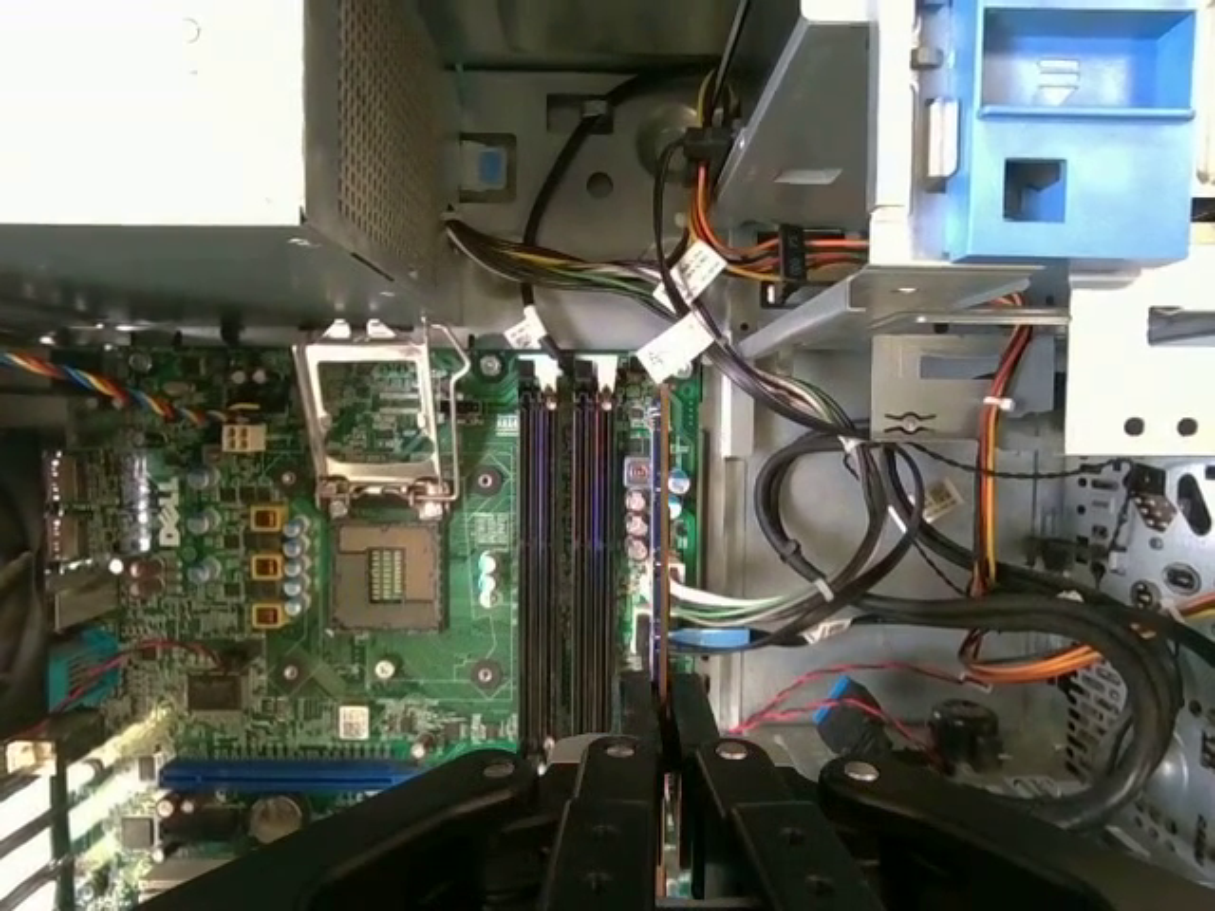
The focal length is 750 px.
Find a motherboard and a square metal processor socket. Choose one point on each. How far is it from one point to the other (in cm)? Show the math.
Motherboard: at (310, 636), depth ≈ 28.8 cm
Square metal processor socket: at (386, 560), depth ≈ 28.6 cm
Gap in the image plane ≈ 4.2 cm
Depth gap = 28.8 - 28.6 = 0.2 cm
Distance = √(gap in the image plane² + depth gap²) = √(4.2² + 0.2²) = 4.2 cm
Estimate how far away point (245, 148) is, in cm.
13.8
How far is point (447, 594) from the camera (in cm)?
28.7
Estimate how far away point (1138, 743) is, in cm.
18.7
